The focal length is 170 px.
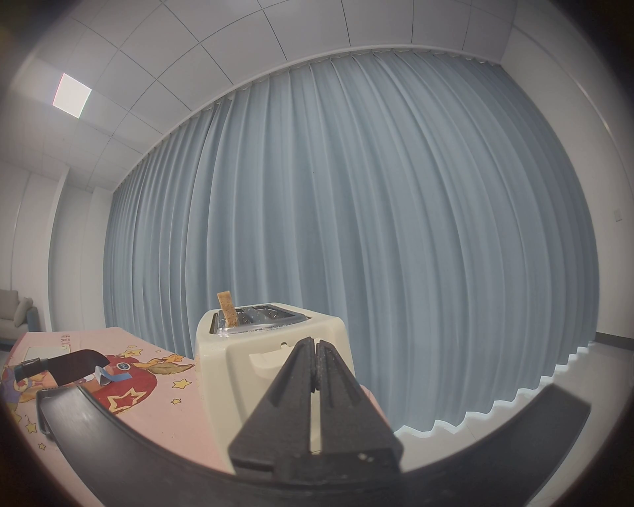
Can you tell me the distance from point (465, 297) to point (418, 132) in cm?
84.0

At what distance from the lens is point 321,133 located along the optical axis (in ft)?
2.733

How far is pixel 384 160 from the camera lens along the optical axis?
28.73 inches

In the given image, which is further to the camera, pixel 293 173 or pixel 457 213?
pixel 293 173

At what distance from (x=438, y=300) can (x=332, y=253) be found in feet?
1.704

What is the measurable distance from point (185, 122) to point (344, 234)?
2.296 meters

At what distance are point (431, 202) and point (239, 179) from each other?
3.463ft

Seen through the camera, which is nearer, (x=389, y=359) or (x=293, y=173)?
(x=389, y=359)

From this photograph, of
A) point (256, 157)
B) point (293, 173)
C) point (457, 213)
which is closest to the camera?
point (457, 213)

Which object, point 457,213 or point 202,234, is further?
point 202,234

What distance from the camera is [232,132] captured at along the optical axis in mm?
1091

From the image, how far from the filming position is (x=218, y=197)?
990 mm

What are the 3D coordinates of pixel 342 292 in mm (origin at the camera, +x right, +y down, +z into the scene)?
(111, 172, 735)

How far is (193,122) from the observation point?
134.5cm

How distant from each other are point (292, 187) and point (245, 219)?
32.2 cm

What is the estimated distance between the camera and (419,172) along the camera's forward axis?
68.3cm

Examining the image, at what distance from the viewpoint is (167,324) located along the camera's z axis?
1038 millimetres

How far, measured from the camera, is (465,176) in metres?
0.618

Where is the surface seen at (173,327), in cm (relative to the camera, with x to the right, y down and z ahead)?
(-107.4, 56.0, 98.8)

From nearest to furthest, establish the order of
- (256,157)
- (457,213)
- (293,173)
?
(457,213)
(293,173)
(256,157)

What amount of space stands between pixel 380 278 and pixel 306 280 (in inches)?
13.08

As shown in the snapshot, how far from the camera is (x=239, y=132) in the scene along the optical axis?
1.057 metres

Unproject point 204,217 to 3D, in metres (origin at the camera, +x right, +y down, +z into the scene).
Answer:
(-0.754, -0.237, 1.018)
